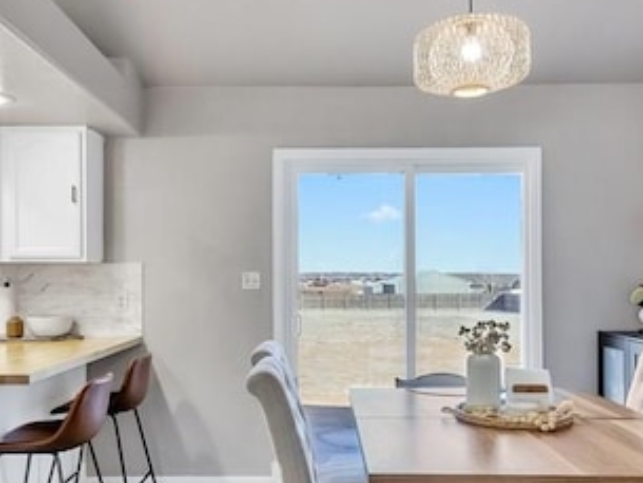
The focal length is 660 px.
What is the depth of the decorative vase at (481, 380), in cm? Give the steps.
Opposite edges: (484, 353), (484, 408)
Real size ≈ 19.1 cm
Apparent size = 408 - 353 = 55 px
Depth = focal length × real size / apparent size = 660 × 19.1 / 55 = 229.2 cm
